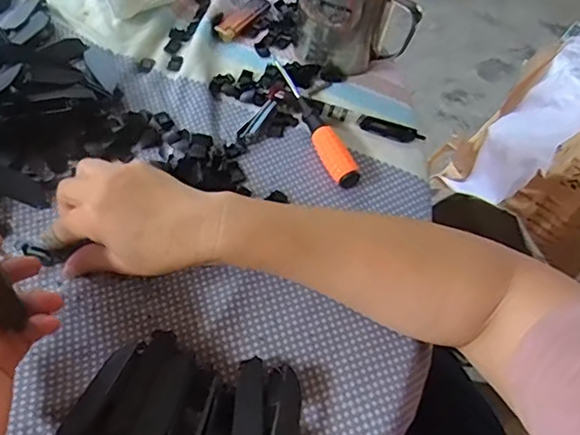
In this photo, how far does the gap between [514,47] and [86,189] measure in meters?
2.117

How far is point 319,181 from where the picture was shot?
1.526 feet

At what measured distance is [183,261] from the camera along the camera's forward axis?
339 mm

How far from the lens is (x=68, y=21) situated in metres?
0.551

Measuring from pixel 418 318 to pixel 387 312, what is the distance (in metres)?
0.019

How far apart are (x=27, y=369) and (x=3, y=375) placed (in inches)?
1.77

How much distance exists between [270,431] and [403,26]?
5.856 ft

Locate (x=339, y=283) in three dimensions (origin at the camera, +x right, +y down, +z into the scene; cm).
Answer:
(3.1, 4.3, 35.8)

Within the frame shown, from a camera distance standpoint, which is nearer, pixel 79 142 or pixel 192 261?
pixel 192 261

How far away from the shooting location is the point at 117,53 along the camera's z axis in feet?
1.742

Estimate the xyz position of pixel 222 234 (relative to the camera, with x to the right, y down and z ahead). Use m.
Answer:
(-0.042, 0.010, 0.336)

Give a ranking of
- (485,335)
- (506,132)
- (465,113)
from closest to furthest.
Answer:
(485,335) → (506,132) → (465,113)

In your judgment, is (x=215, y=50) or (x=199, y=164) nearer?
(x=199, y=164)

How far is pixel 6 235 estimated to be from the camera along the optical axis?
388 millimetres

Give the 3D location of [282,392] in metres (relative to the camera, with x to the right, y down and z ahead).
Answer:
(-0.005, 0.107, 0.334)

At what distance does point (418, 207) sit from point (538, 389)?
0.189 meters

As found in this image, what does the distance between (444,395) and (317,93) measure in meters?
0.303

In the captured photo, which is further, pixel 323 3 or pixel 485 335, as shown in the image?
pixel 323 3

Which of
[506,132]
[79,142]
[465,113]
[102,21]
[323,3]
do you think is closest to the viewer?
[79,142]

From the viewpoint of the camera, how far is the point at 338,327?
0.386m

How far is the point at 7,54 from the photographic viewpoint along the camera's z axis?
0.439 metres

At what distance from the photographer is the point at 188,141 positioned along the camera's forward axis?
46.1 centimetres

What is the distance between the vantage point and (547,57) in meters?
1.184
